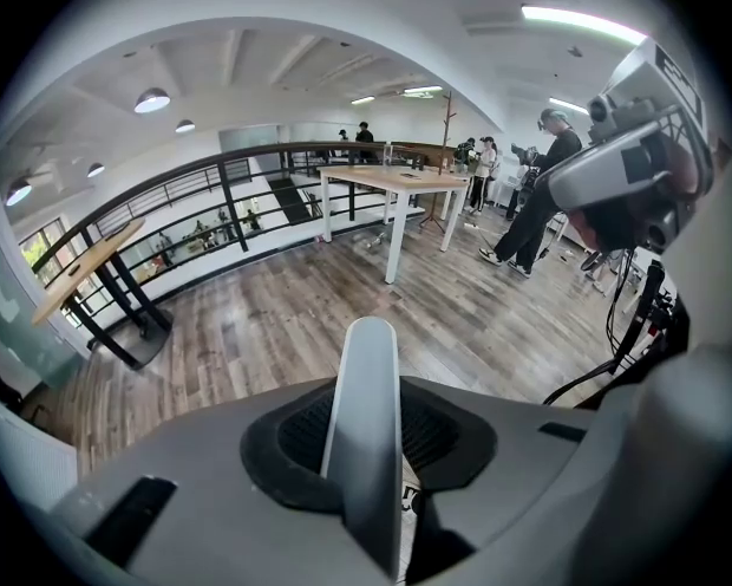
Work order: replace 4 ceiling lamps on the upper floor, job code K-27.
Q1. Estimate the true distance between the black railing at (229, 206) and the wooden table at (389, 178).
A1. about 1.33 m

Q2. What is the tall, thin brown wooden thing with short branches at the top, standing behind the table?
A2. A coat rack

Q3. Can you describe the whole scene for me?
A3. This is a wide fisheye view of a bright upper floor with grey-brown wood-look flooring and a dark railing overlooking a lower level. There are light wood-topped tables, and several people are standing in the background. Parts of a robot fill the foreground and the right side.

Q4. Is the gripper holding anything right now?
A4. No, it doesn't appear to be holding anything.

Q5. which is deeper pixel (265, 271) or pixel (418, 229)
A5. pixel (418, 229)

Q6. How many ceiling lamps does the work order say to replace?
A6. The work order says to replace 4 ceiling lamps.

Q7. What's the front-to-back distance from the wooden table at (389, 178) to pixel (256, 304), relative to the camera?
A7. about 0.20 m

